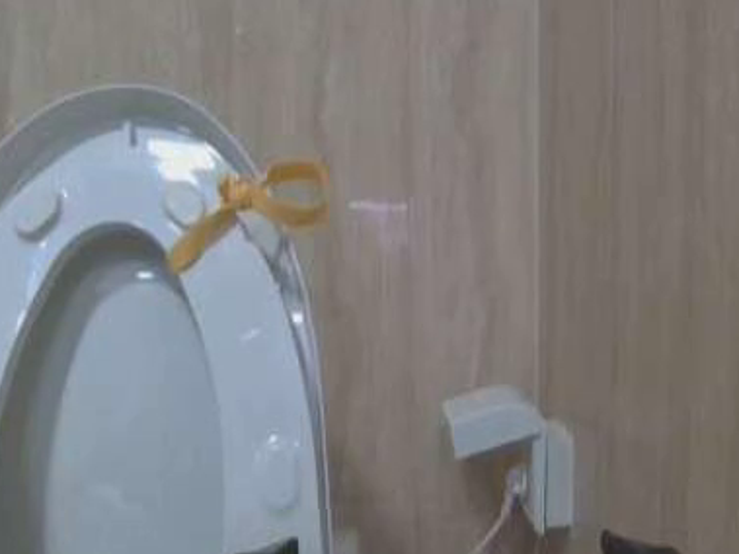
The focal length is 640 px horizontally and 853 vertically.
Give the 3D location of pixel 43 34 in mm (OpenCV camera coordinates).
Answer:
(-417, -232, 879)

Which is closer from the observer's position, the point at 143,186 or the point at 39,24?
the point at 143,186

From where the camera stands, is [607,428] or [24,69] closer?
[607,428]

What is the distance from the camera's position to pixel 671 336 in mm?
511

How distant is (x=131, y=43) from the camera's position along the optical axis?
88.2cm

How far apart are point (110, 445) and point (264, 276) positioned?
194 millimetres

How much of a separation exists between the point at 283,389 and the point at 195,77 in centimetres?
45.3

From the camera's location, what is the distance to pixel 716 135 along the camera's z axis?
17.88 inches

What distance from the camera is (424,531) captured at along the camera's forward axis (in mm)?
870

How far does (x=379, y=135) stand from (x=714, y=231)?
51.4cm

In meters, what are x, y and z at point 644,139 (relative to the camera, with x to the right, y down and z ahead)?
(0.254, -0.095, 0.571)

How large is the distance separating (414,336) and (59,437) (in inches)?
17.79

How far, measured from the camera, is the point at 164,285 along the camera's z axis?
622 mm

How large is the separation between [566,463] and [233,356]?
40.3 cm

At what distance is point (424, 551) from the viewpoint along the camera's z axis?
2.848ft

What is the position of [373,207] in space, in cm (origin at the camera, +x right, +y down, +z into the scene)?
(0.8, -7.1, 88.9)

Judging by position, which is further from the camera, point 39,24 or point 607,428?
point 39,24

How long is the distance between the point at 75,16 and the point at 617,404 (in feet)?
2.514

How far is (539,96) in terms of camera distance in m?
0.889

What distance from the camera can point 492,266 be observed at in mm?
887

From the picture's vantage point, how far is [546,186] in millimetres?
849
